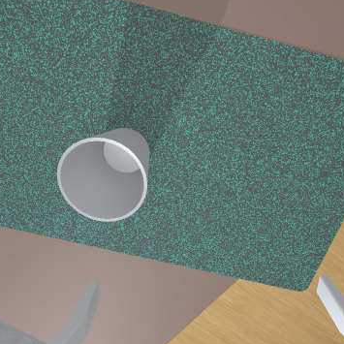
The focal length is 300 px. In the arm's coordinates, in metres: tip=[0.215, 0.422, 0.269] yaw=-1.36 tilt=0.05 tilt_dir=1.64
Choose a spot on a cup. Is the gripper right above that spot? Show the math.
Cup: at (106, 174)
Where the gripper would land: (202, 152)
Error right in the image: about -0.112 m
Error up in the image: about -0.019 m
Image right, in the arm's axes = (cos(yaw), sin(yaw)) = (cos(-1.36), sin(-1.36)) = (0.209, -0.978)
Image up, in the arm's axes = (-sin(yaw), cos(yaw)) = (0.978, 0.209)
Move = error right * image right + error up * image up = -0.112 * (0.209, -0.978) + (-0.019) * (0.978, 0.209) = (-0.042, 0.106) m
New position = tip + move = (0.215, 0.422) + (-0.042, 0.106) = (0.173, 0.528) m
Length of the move = sqrt((-0.042)^2 + 0.106^2) = 0.114 m
Lined up (within 0.02 m)? 0.114 >= 0.02, so no
